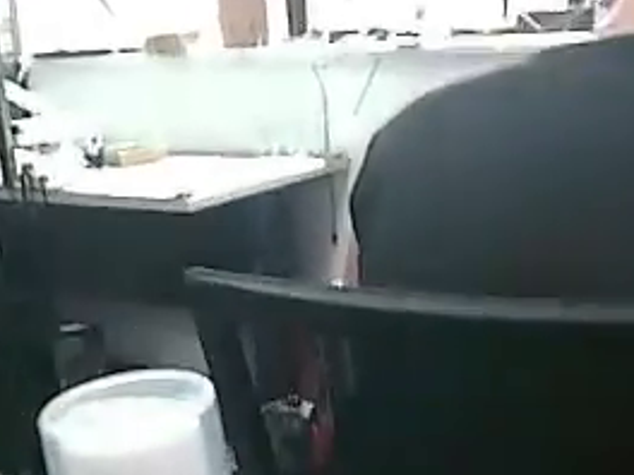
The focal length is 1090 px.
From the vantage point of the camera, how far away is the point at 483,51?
2126mm

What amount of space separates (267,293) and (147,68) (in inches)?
78.23

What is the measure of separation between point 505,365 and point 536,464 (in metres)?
0.081

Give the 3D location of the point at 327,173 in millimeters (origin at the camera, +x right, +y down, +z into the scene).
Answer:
(21, -130, 2290)

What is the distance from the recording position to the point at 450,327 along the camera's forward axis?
0.659m

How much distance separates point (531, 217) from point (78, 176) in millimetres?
1707

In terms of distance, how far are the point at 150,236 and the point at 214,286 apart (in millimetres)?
1486

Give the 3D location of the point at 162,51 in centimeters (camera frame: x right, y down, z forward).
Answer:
(-36.2, -43.1, 258.1)

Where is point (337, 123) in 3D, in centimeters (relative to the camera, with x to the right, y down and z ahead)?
(4.1, -23.8, 234.2)

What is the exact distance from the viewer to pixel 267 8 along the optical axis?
2.390m

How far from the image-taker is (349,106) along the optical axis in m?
2.319

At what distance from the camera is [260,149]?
2.467 m

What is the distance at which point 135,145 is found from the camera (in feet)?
8.648

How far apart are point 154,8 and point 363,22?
601 mm

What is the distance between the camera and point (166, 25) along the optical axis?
2.640 m

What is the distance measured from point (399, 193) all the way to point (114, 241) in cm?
148.6

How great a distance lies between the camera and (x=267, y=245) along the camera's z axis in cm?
225.3

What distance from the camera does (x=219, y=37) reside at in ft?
8.160
